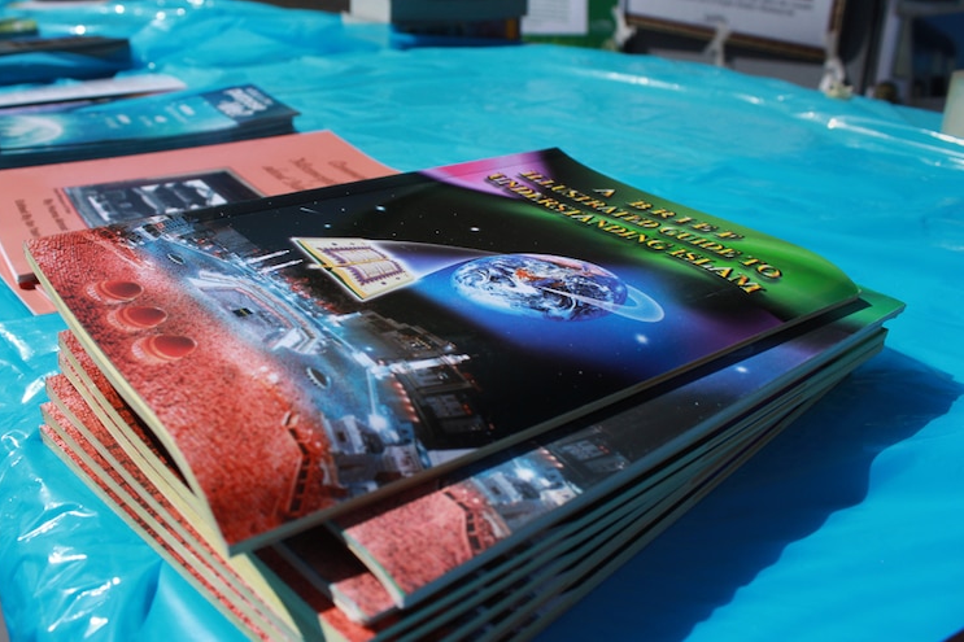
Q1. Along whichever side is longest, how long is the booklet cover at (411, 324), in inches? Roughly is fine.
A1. 9 inches

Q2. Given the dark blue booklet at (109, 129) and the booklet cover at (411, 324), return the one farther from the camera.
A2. the dark blue booklet

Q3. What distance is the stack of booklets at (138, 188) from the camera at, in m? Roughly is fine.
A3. 0.49 meters

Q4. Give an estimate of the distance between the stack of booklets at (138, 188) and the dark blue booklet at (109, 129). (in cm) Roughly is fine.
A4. 10 centimeters

